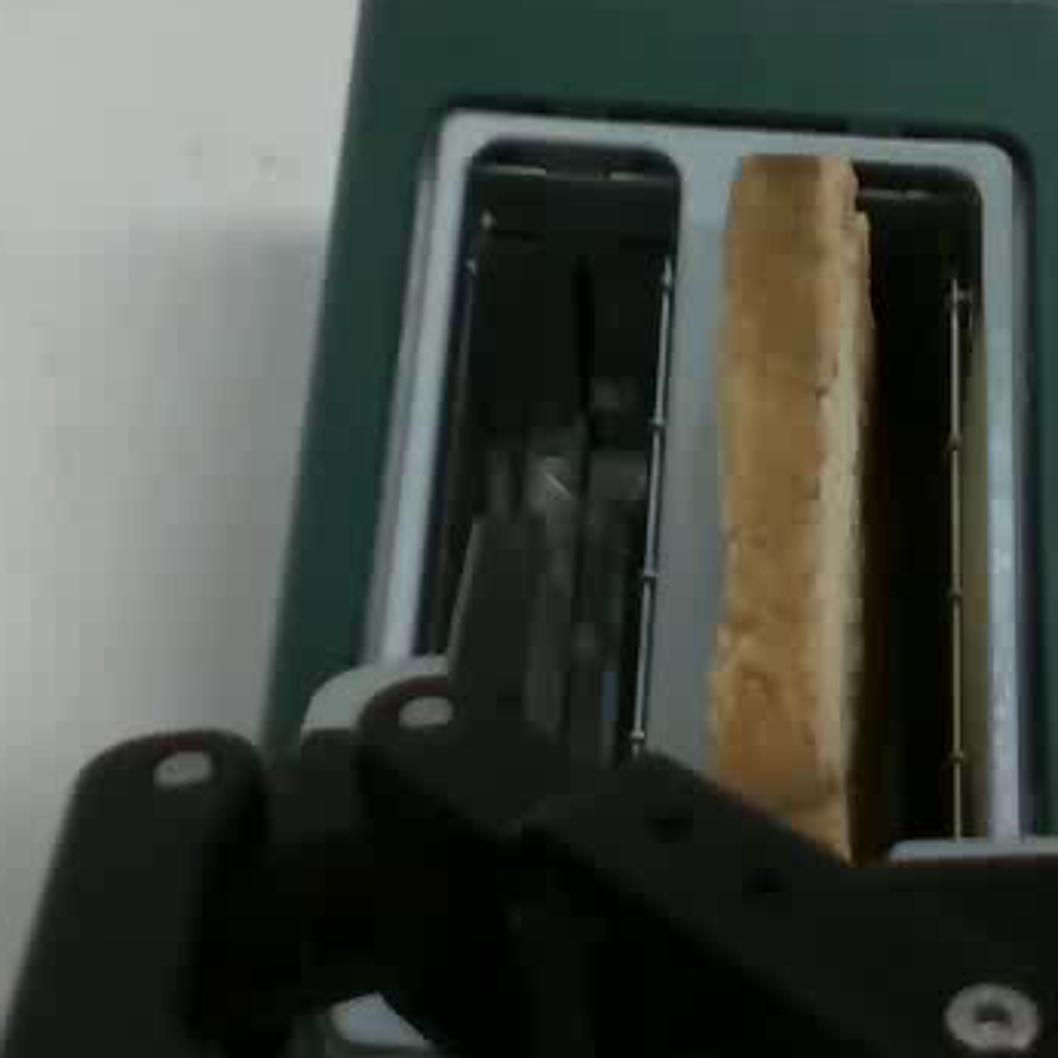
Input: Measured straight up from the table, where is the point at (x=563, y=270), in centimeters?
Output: 11.5 cm
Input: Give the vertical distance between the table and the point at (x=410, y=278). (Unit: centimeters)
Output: 14.5 cm
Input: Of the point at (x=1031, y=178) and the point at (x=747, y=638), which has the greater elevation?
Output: the point at (x=747, y=638)
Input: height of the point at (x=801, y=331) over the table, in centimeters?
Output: 18.8 cm
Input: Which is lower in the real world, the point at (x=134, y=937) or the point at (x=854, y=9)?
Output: the point at (x=854, y=9)
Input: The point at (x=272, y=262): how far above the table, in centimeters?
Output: 0.0 cm
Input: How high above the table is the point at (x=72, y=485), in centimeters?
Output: 0.0 cm
